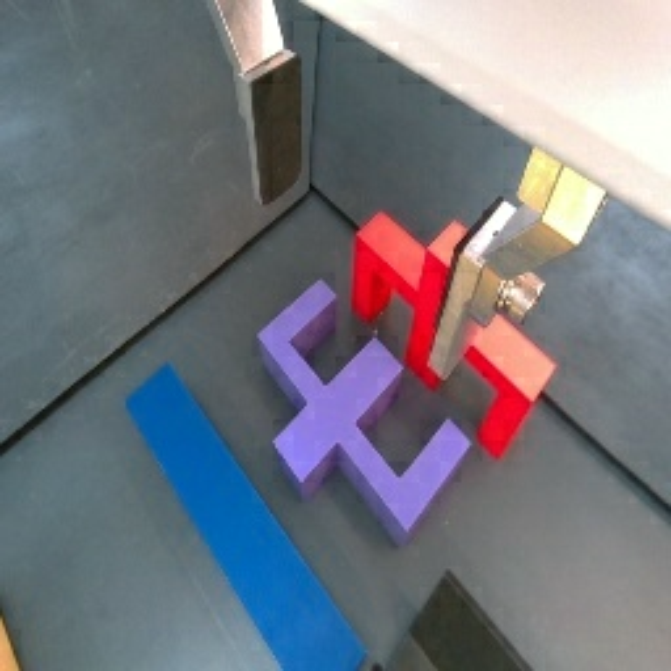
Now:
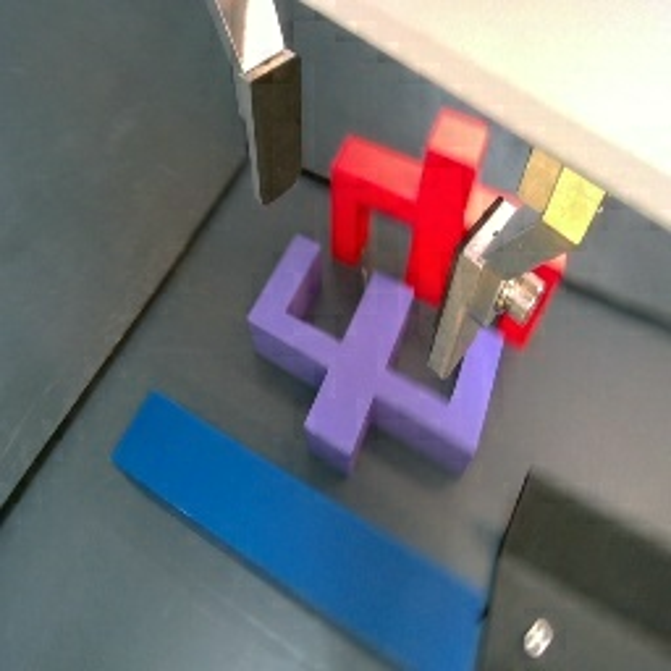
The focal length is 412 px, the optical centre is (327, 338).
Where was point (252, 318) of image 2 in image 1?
[261, 335]
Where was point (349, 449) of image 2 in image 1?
[302, 478]
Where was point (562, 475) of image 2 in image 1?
[495, 593]
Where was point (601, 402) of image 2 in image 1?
[561, 544]
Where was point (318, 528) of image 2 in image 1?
[253, 528]
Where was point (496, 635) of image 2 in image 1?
out of view
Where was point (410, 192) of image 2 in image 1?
[415, 279]
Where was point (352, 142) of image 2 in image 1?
[381, 217]
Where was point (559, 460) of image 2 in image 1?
[498, 577]
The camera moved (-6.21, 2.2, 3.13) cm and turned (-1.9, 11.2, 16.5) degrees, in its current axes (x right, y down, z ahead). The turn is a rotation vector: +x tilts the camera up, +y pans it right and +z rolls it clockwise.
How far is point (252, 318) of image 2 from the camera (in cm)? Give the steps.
Match in image 1: (261, 335)
Lens distortion: small
Corrected for the turn = (261, 335) rotated by (1.9, -11.2, -16.5) degrees = (176, 353)
Parallax in x = 176 - 252 = -76 px
Pixels from centre = 176 - 327 = -151 px
Depth = (focal length * move right - pixels from centre * move ahead) / parallax = (412 * (-6.21) - (-151) * 3.13) / (-76) = (-2558.52 - (-472.63)) / (-76) = -2085.89 / (-76) = 27.4 cm
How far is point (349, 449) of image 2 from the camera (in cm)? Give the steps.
Match in image 1: (302, 478)
Lens distortion: small, but non-square pixels can throw off triangulation
Estimated depth: about 23.3 cm
